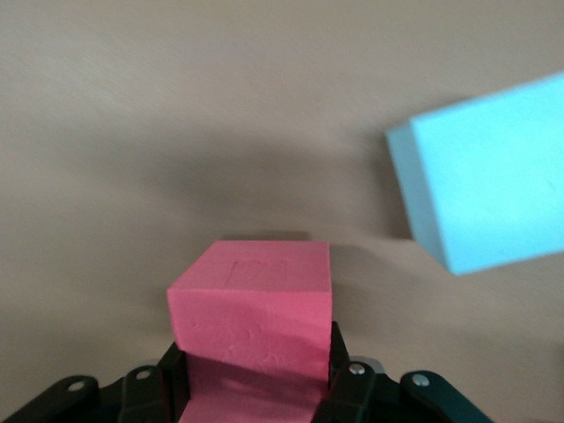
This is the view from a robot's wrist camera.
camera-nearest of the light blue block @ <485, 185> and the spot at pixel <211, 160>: the light blue block @ <485, 185>
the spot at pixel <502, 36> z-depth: 0.168 m
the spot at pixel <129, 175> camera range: 0.207 m
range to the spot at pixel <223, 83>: 0.192 m
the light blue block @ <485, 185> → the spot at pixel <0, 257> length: 0.289 m
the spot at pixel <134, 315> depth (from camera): 0.219 m
